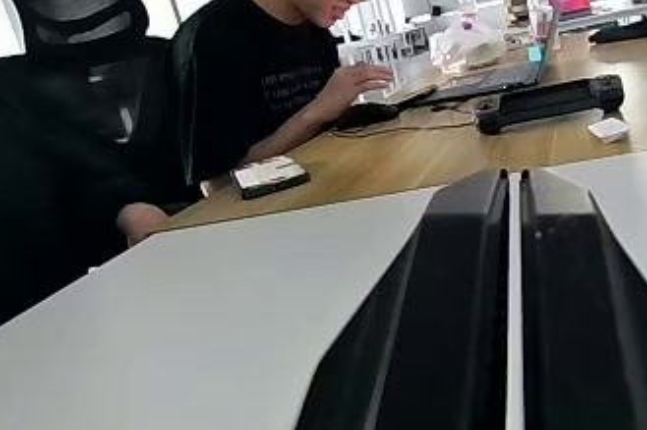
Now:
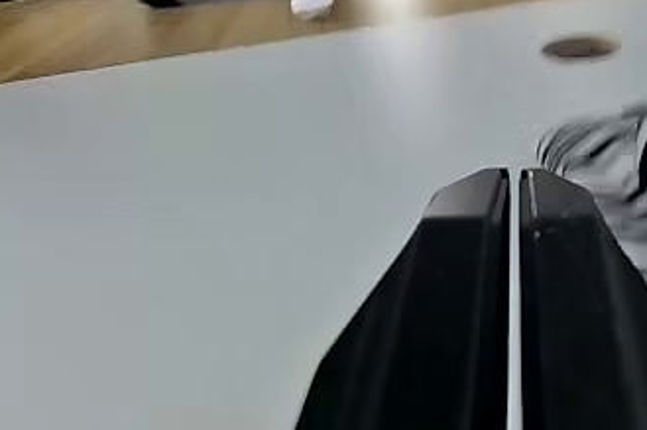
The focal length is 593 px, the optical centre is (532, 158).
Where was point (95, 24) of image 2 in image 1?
[451, 148]
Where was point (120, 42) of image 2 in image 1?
[475, 161]
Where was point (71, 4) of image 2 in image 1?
[427, 134]
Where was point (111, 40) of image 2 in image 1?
[468, 160]
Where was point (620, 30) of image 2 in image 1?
out of view
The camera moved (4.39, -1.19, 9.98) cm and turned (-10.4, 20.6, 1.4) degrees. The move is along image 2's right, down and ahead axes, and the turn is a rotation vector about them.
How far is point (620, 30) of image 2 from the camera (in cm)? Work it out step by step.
Match in image 1: out of view, so can't triangulate
Depth by eye ≈ 40.7 cm
